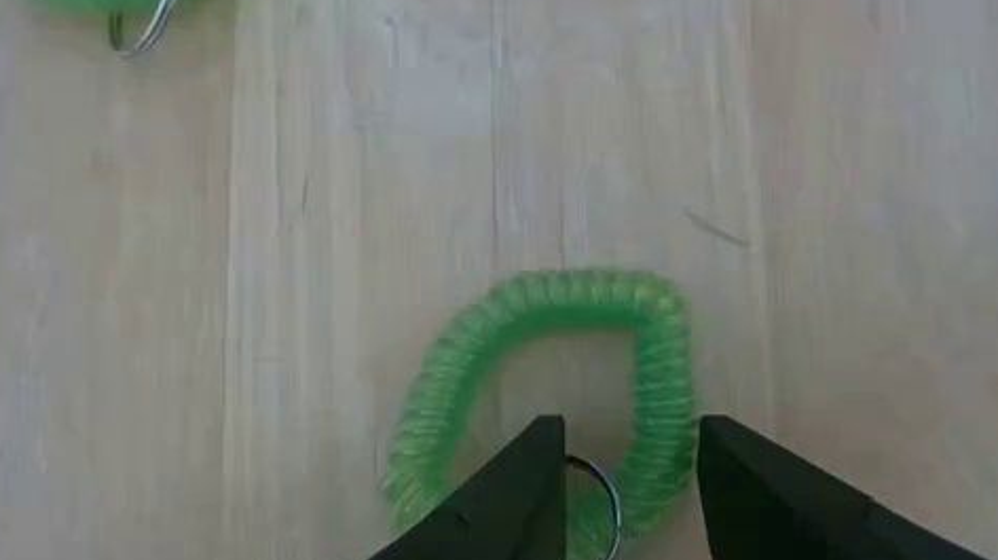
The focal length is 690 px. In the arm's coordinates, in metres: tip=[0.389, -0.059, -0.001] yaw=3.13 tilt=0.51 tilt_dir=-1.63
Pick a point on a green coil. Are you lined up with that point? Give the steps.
Green coil: pixel (544, 303)
Spot straight below the gripper: (624, 439)
Gap right in the picture ≈ -0.012 m
Gap up in the picture ≈ 0.022 m
Picture right, in the arm's axes = (cos(yaw), sin(yaw)) = (cos(3.13), sin(3.13)) = (-1.000, 0.012)
Picture up, in the arm's axes = (-sin(yaw), cos(yaw)) = (-0.012, -1.000)
Move = gap right × picture right + gap up × picture up = -0.012 × (-1.000, 0.012) + 0.022 × (-0.012, -1.000) = (0.012, -0.022) m
New position = tip + move = (0.389, -0.059) + (0.012, -0.022) = (0.401, -0.081) m
Distance to move = √(0.012² + (-0.022)²) = 0.025 m
Lined up (within 0.02 m)? 0.025 ≥ 0.02, so no
